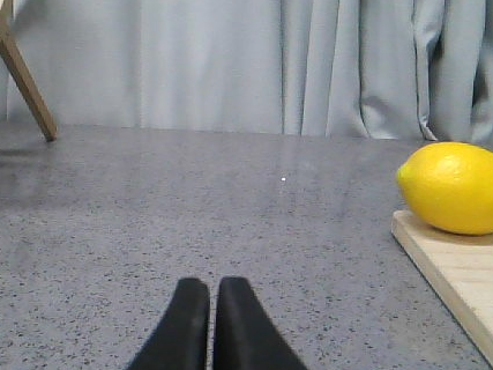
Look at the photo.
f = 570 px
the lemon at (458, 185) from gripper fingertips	0.297 m
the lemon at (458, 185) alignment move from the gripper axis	0.161 m right; 0.075 m down
